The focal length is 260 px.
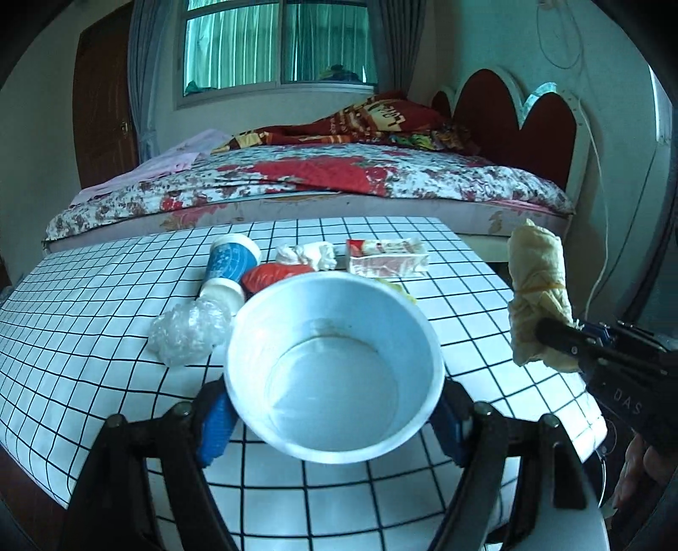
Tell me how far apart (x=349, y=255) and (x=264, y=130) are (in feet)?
4.182

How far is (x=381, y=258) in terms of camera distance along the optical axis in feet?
1.049

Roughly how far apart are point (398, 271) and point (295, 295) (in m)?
0.238

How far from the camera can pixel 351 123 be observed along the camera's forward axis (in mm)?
1222

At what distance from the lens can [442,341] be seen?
24.5 centimetres

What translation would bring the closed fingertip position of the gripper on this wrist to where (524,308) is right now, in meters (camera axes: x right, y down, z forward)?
(0.137, -0.021, 0.015)

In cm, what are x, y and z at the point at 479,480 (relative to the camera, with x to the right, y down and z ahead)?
(3.8, 4.9, 4.5)

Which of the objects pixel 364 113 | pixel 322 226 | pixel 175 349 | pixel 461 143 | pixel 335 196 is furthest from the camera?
pixel 364 113

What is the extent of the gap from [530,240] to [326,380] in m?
0.167

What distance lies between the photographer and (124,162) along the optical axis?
143.6cm

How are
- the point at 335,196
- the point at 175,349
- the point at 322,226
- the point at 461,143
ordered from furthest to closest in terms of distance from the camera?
the point at 461,143, the point at 335,196, the point at 322,226, the point at 175,349

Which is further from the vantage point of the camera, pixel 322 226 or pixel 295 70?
pixel 295 70

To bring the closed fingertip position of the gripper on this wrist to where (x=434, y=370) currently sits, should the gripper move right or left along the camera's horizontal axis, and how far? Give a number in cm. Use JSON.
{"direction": "right", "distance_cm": 3.8}

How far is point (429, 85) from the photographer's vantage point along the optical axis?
4.693 ft

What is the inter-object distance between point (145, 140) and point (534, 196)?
2310 mm

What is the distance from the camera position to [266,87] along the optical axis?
1.445 m

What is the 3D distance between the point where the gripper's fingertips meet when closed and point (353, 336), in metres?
0.016

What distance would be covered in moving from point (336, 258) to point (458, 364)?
22.7 cm

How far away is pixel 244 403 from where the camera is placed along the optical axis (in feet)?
0.254

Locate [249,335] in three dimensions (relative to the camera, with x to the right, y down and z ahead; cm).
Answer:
(-3.4, 1.9, 10.4)

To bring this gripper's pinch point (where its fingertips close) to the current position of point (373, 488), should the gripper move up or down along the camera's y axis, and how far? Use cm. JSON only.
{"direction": "down", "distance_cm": 10.1}

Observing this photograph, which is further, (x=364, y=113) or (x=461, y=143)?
(x=364, y=113)

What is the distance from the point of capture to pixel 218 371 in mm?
219

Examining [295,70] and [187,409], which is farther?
[295,70]

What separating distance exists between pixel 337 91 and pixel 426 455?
2.086 meters

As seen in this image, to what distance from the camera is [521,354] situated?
144 mm

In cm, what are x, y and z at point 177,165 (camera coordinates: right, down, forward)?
(-53.7, -43.2, 71.6)
